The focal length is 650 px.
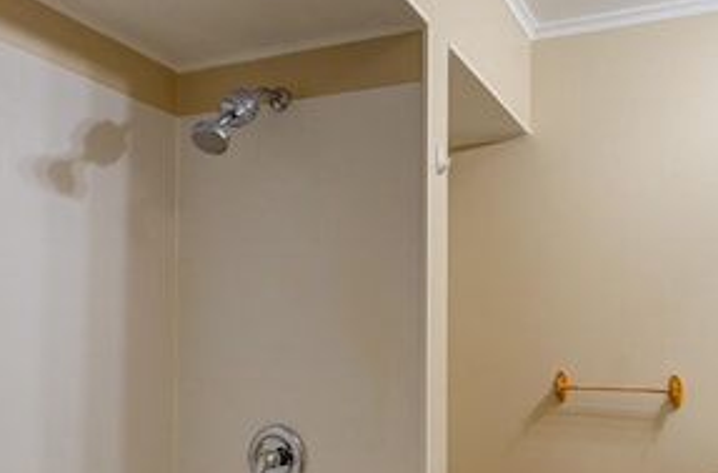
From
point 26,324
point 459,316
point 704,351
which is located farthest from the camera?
point 459,316

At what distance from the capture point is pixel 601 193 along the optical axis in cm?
247

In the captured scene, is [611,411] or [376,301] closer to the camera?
[376,301]

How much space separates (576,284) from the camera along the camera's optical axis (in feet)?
8.05

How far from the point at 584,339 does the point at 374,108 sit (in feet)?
4.06

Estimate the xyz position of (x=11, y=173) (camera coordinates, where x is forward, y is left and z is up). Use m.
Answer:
(1.69, 0.77, 0.12)

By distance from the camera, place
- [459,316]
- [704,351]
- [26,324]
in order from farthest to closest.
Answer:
[459,316], [704,351], [26,324]

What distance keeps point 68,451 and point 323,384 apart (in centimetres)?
65

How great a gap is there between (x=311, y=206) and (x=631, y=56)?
146 cm

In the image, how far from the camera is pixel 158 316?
2.00m

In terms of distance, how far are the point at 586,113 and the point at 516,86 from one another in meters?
0.31

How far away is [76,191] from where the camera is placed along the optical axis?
1.84 m

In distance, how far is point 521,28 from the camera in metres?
2.62

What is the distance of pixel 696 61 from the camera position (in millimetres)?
2377

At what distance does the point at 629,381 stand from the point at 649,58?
48.0 inches

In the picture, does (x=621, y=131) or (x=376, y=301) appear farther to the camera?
(x=621, y=131)

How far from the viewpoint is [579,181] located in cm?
252

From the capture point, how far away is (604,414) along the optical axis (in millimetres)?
2312

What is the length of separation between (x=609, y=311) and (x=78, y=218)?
1767 mm

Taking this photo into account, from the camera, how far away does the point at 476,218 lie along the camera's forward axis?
107 inches

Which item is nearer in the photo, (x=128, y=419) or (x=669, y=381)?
(x=128, y=419)

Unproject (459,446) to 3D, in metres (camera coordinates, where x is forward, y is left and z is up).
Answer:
(2.59, -0.42, -0.88)

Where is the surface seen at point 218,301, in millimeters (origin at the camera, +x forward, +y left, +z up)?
(1968, 387, -201)
